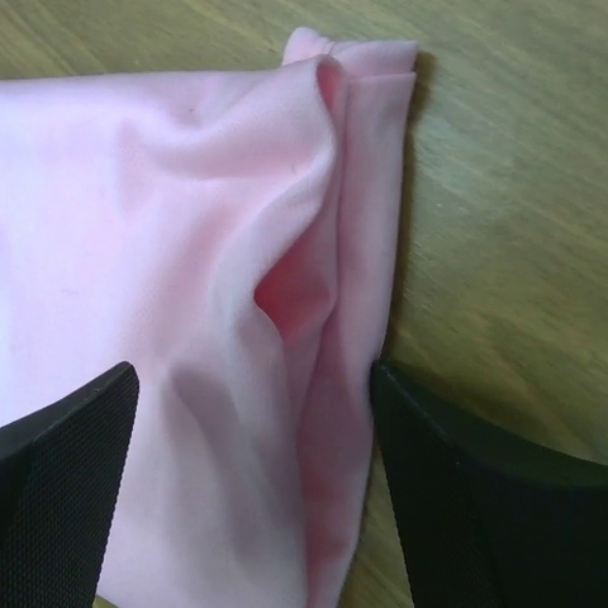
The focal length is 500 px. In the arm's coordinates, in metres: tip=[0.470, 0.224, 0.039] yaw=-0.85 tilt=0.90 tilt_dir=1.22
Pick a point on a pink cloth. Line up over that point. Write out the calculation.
Pink cloth: pixel (190, 227)
Where the gripper would land: (287, 358)
Gap right in the picture ≈ -0.018 m
Gap up in the picture ≈ 0.044 m
Picture right, in the arm's axes = (cos(yaw), sin(yaw)) = (cos(-0.85), sin(-0.85)) = (0.660, -0.751)
Picture up, in the arm's axes = (-sin(yaw), cos(yaw)) = (0.751, 0.660)
Move = gap right × picture right + gap up × picture up = -0.018 × (0.660, -0.751) + 0.044 × (0.751, 0.660) = (0.021, 0.043) m
New position = tip + move = (0.470, 0.224) + (0.021, 0.043) = (0.491, 0.267) m
Distance to move = √(0.021² + 0.043²) = 0.048 m
Already lined up (within 0.02 m)? 0.048 ≥ 0.02, so no
